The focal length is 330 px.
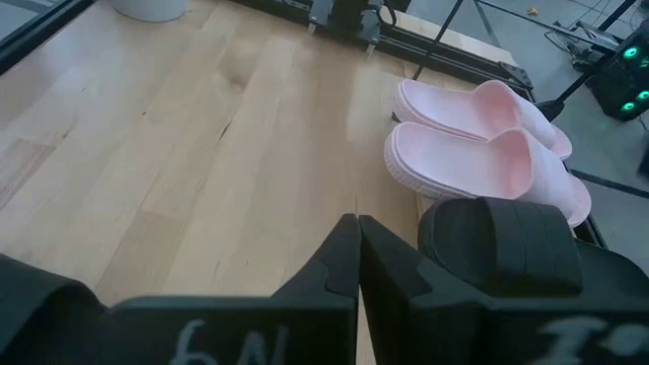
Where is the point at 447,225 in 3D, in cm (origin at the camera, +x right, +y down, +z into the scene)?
(11.2, 4.0, 29.8)

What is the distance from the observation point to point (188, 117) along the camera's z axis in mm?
379

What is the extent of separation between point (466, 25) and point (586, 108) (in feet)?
3.807

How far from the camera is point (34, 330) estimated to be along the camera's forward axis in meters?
0.185

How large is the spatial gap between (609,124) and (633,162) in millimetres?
390

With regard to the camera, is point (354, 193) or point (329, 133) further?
point (329, 133)

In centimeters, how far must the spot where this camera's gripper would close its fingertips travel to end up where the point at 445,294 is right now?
5.1

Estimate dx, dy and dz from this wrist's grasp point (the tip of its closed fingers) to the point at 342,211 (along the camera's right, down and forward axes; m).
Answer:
(0.010, 0.014, 0.254)

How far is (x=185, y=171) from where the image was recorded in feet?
1.108

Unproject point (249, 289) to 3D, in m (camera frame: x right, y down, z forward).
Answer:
(-0.064, 0.094, 0.289)

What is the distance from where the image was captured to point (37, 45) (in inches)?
15.06

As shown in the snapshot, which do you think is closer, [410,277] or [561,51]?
[410,277]

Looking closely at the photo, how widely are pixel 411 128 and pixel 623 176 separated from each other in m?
2.545

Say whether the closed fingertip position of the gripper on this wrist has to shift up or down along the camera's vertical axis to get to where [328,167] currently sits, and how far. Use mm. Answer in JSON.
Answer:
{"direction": "up", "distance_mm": 35}

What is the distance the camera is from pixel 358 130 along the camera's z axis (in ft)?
1.468

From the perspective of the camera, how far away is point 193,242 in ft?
0.977

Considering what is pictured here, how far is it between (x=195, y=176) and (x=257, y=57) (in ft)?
0.746

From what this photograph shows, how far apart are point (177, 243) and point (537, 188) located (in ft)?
1.132

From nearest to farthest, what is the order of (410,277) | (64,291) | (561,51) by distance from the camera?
(410,277), (64,291), (561,51)

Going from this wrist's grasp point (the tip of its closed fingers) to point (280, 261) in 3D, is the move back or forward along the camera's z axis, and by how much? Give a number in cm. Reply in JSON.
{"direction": "forward", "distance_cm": 20.2}

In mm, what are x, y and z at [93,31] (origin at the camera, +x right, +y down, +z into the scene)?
(-291, -190, 417)

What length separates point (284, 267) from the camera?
309 millimetres

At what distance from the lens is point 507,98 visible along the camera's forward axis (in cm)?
39.2

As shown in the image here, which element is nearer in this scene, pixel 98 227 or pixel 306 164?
pixel 98 227

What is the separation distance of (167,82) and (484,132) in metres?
0.387

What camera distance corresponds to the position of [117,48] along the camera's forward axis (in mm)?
412

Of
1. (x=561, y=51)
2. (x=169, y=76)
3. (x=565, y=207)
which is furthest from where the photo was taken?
(x=561, y=51)
